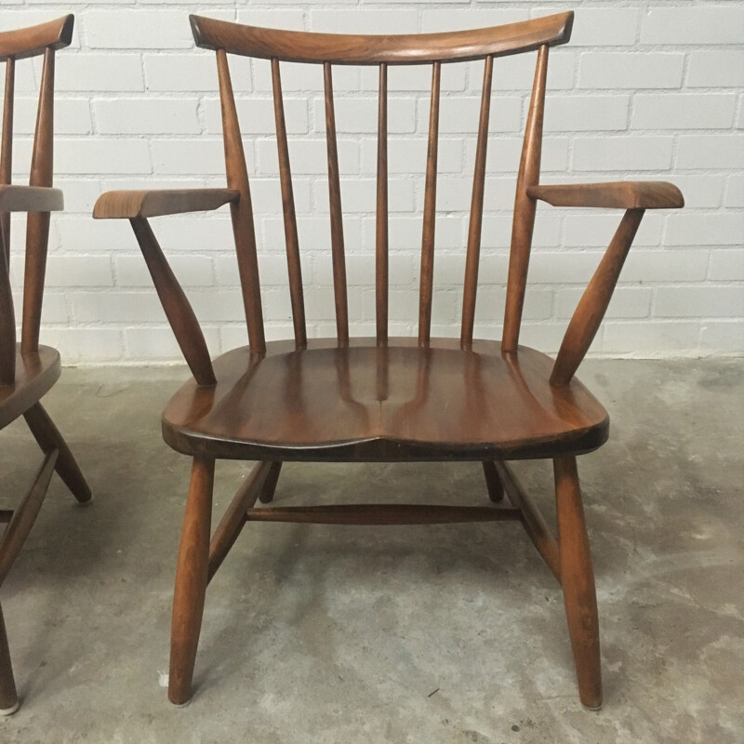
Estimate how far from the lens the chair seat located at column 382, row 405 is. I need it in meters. Roughly 1.195 meters
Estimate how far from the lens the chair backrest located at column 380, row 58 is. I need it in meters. Roughly 1.451 meters
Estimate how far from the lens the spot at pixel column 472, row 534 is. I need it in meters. Roughly 1.552 meters
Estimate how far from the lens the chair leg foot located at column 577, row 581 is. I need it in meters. Roughly 1.195 meters
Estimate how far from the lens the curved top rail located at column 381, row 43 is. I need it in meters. Roughly 1.450 meters
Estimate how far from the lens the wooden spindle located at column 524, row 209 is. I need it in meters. Roughly 1.399 meters
